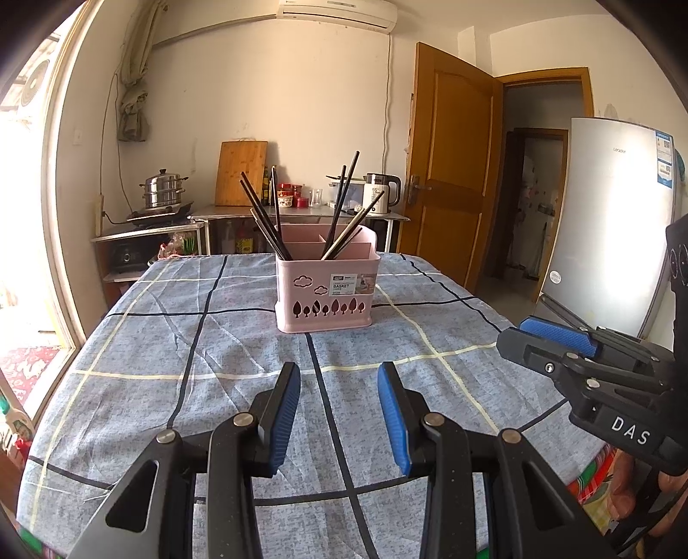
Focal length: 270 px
Q: distance camera the pink plastic utensil basket near column 324, row 288
Use cm. Tell me briefly.
A: 37.3 centimetres or so.
Q: distance camera the steamer pot near column 164, row 188
Use cm. Tell me briefly.
A: 114.0 centimetres or so.
Q: distance camera the wooden door near column 451, row 171
Use cm. Tell me briefly.
A: 148.4 centimetres or so.
Q: distance camera the steel counter near column 301, row 211
Use cm. Tell me briefly.
A: 143.9 centimetres or so.
Q: distance camera the blue checked cloth near column 215, row 344
Use cm. Tell me briefly.
A: 33.4 centimetres or so.
Q: distance camera the point at column 333, row 129
Use cm. Tell me briefly.
A: 152.6 centimetres or so.
Q: The wooden door near column 451, row 171 is how far from the blue checked cloth near column 215, row 344? Use cm. Tell me briefly.
A: I'd say 172.2 centimetres.
Q: How far is the point at column 157, row 347 from where the picture was taken? Use cm. Tell me briefly.
A: Around 30.6 centimetres.
